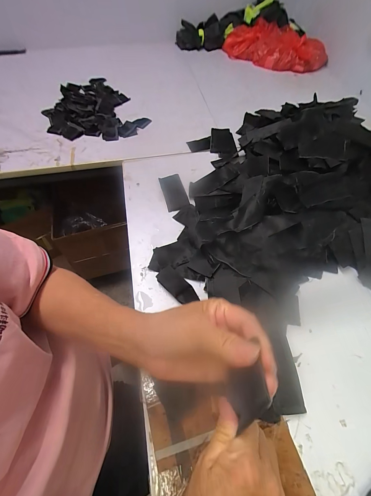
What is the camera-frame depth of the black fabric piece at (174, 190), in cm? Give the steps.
Edges: (169, 175), (180, 210)
Actual size parallel to the image plane ≈ 8.8 cm
Size in pixels = √((180 - 169)² + (210 - 175)²) = 37 px
Focal length ≈ 240 px
Distance = focal length × actual size / size in pixels = 240 × 8.8 / 37 = 57.1 cm
